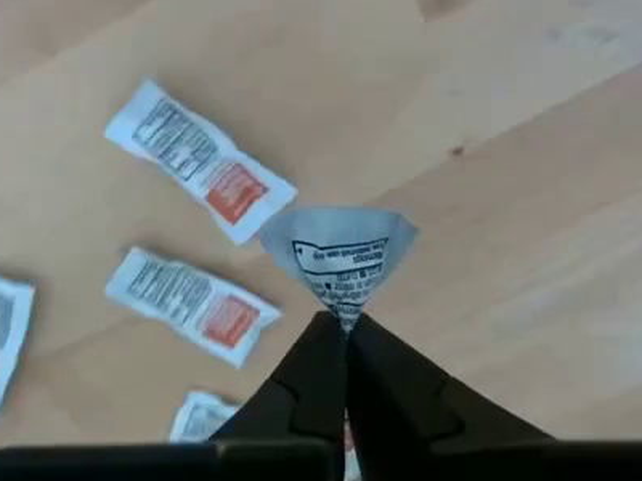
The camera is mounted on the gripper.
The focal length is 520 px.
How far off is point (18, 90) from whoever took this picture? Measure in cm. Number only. 15.8
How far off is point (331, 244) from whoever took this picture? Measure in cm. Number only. 10.6
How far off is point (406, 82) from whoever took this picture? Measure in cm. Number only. 17.5
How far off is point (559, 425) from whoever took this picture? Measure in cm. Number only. 24.3
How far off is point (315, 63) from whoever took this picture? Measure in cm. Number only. 16.9
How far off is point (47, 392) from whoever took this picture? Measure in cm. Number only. 19.9
